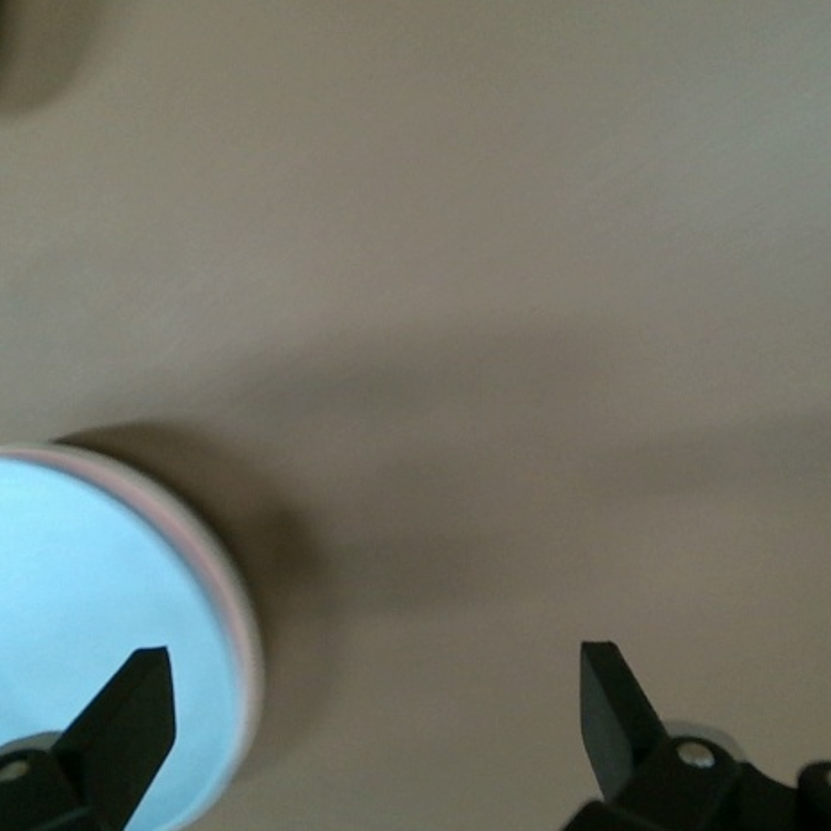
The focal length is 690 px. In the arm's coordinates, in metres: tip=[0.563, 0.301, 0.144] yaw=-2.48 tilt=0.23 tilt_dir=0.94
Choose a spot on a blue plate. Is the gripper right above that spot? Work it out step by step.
Blue plate: at (27, 619)
Spot straight below the gripper: (466, 488)
Offset right in the image ≈ -0.209 m
Offset up in the image ≈ -0.072 m
Image right, in the arm's axes = (cos(yaw), sin(yaw)) = (cos(-2.48), sin(-2.48)) = (-0.789, -0.614)
Image up, in the arm's axes = (-sin(yaw), cos(yaw)) = (0.614, -0.789)
Move = offset right × image right + offset up × image up = -0.209 × (-0.789, -0.614) + (-0.072) × (0.614, -0.789) = (0.121, 0.185) m
Goal = tip + move = (0.563, 0.301) + (0.121, 0.185) = (0.684, 0.486) m
Distance to move = √(0.121² + 0.185²) = 0.221 m
Lined up (within 0.02 m)? 0.221 ≥ 0.02, so no
